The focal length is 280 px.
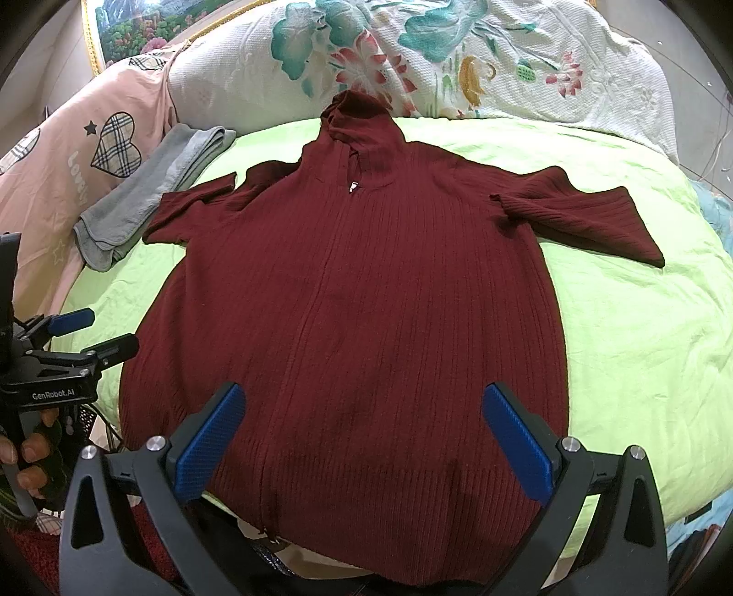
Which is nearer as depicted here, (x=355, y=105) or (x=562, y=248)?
(x=562, y=248)

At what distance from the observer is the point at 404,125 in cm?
51.4

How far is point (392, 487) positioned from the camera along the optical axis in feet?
0.496

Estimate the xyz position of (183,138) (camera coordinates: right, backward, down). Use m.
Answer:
(-0.532, -0.617, -0.490)

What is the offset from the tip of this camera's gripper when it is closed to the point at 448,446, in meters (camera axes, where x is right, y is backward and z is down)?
(0.055, -0.030, 0.056)

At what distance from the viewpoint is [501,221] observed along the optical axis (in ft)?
0.905

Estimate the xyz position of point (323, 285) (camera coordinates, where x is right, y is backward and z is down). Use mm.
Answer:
(-39, -289, -18)

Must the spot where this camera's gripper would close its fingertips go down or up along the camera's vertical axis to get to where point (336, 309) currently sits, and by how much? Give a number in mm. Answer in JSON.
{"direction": "up", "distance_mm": 30}

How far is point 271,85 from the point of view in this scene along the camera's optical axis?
526 mm

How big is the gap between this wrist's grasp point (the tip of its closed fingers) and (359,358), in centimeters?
9.7

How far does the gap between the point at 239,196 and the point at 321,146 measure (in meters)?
0.184

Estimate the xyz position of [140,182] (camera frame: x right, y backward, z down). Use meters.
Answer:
(-0.622, -0.562, -0.338)

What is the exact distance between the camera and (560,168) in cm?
29.4

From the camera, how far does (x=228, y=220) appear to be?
0.397m

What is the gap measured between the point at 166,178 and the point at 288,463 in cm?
69.9

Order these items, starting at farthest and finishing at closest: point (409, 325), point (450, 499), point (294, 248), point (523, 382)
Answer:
1. point (294, 248)
2. point (409, 325)
3. point (523, 382)
4. point (450, 499)

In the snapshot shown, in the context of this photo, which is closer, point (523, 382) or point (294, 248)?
point (523, 382)

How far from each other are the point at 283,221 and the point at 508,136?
0.445m

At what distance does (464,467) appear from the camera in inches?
5.80

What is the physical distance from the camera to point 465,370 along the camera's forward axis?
19.1 cm

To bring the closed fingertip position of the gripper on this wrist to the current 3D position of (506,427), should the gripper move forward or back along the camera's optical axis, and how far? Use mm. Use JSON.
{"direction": "back", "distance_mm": 45}

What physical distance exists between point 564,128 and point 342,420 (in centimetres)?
70.1

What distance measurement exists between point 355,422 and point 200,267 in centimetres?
29.0

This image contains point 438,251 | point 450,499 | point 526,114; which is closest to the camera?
point 450,499

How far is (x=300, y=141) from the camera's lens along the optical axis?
0.543 m

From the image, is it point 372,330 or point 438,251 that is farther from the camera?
point 438,251

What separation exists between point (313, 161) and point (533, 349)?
0.446 meters
